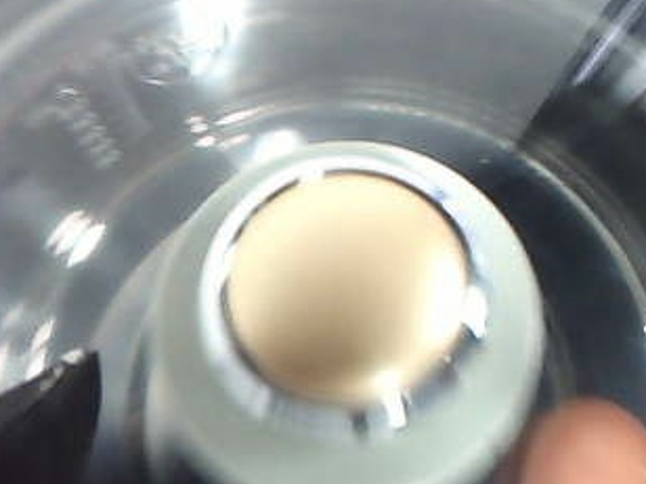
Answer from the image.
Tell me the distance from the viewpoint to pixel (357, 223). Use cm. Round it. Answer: Approximately 15 cm.
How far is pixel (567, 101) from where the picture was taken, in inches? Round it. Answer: Approximately 10 in.
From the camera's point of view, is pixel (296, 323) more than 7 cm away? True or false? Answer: true
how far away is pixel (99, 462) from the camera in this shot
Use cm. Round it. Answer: 27 cm or so.
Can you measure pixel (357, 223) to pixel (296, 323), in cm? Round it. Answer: Looks like 2 cm.
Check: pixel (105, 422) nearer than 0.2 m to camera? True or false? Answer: false
